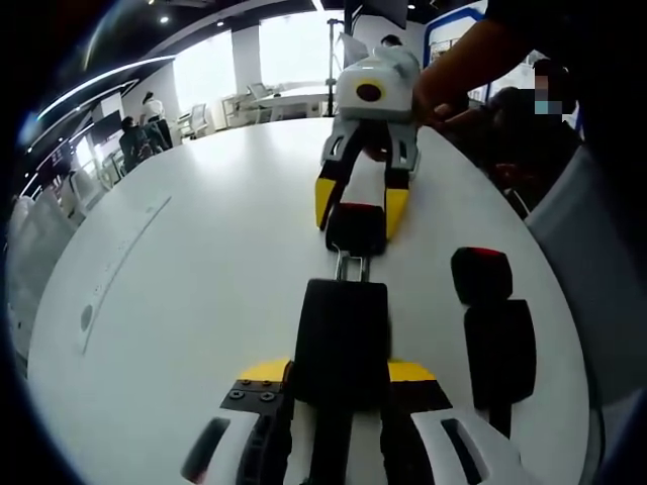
distance camera the spot at pixel [413, 270]
(Unit: centimeters) A rough figure will do. Just the number.
17

What depth does the camera see the spot at pixel [246, 262] at? (Unit: centimeters) A rough figure will do. Just the number.
18

What's the camera depth reading for the spot at pixel [312, 256]? (Unit: centimeters) A rough figure will do. Just the number.
18

What's the camera depth reading for the spot at pixel [453, 254]? (Unit: centimeters) A rough figure will do. Just the number.
18

Pick the nearer of the spot at pixel [272, 334] and the spot at pixel [312, 252].
spot at pixel [272, 334]

For this image, determine the depth of the spot at pixel [407, 153]. (Unit: centimeters) A rough figure will do. Just the number.
18

